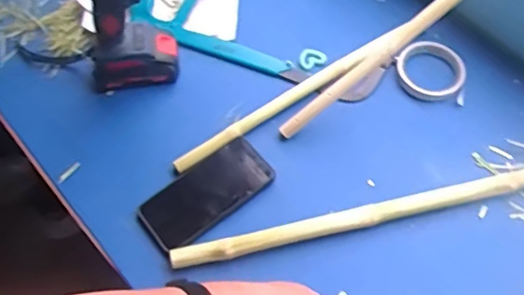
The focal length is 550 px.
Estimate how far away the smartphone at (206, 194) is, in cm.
68.5
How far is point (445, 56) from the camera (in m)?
0.77
